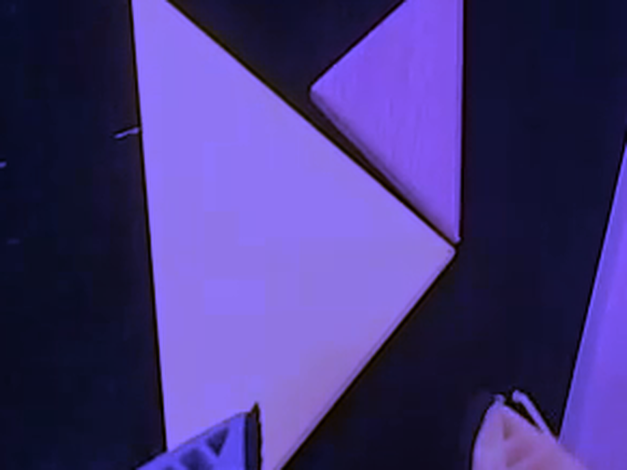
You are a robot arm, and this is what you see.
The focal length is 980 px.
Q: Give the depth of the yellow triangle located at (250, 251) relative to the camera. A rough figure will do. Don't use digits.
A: Sixteen centimetres.
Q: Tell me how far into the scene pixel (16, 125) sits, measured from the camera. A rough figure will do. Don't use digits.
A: Sixteen centimetres.
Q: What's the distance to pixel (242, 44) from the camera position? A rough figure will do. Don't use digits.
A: Seventeen centimetres.
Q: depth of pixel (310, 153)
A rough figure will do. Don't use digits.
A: Sixteen centimetres.
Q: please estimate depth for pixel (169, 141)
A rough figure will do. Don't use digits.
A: Sixteen centimetres.
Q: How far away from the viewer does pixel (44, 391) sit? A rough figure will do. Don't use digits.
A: Fifteen centimetres.
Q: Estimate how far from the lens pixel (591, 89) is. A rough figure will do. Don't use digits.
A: Seventeen centimetres.
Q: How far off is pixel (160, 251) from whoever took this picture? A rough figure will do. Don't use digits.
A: Sixteen centimetres.
